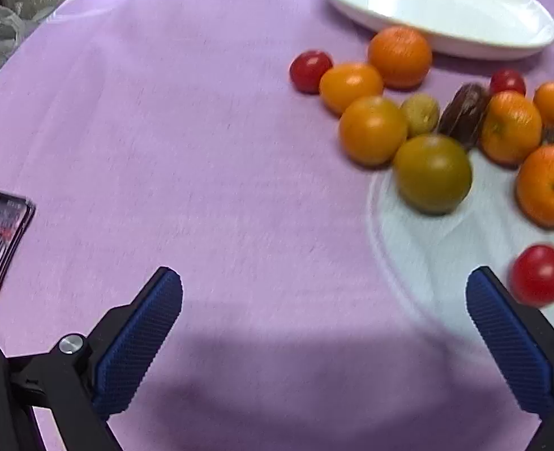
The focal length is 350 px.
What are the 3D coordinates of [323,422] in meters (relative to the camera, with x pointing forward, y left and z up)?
(0.126, -0.016, -0.082)

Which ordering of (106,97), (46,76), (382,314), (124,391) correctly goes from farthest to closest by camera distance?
1. (46,76)
2. (106,97)
3. (382,314)
4. (124,391)

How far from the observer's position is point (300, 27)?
0.27 m

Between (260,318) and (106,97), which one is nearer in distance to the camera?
(260,318)

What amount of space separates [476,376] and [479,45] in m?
0.22

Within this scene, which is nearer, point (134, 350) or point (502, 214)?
point (134, 350)

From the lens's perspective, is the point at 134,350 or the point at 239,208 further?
the point at 239,208

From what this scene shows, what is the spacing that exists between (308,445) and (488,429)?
0.08 meters

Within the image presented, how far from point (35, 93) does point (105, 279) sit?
0.22 m

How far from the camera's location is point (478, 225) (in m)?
0.16

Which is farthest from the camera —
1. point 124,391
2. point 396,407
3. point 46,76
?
point 46,76

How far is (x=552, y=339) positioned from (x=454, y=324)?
78 millimetres

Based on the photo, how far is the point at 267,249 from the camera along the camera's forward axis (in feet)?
0.55

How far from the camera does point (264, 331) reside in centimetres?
14.9

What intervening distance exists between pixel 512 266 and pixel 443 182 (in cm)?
6.0

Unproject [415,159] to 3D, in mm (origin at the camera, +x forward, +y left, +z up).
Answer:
(153, -66, 30)

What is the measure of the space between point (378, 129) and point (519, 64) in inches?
7.93

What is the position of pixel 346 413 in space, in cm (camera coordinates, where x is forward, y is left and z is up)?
(12.7, -2.5, -7.9)

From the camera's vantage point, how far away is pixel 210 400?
13.5 cm

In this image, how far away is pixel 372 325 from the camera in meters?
0.14

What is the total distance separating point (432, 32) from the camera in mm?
199

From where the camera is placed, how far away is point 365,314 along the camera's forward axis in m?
0.15

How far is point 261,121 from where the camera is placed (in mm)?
213
